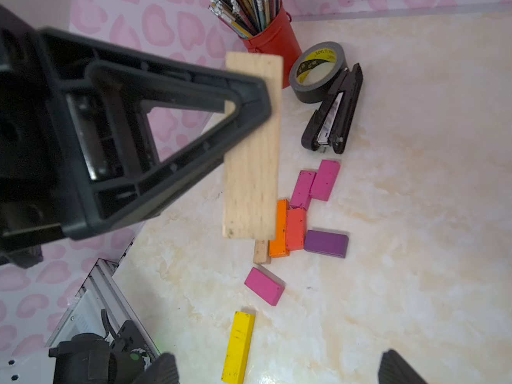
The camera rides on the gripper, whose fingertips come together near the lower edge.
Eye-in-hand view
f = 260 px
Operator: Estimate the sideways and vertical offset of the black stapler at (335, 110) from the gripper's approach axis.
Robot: Right: 10.0 cm, up: 4.5 cm
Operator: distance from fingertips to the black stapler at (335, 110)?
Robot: Approx. 41.5 cm
